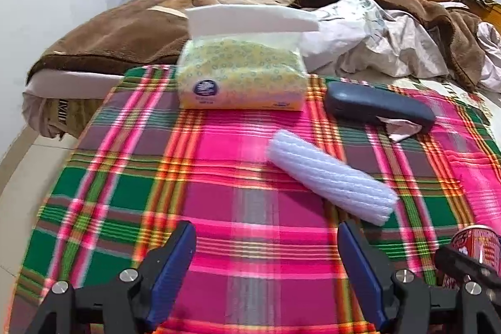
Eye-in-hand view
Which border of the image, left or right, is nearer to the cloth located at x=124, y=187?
left

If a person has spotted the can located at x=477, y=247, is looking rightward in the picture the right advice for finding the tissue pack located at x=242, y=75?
no

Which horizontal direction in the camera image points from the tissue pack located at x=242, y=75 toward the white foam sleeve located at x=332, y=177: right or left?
right

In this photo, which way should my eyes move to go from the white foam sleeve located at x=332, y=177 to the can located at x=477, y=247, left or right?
right

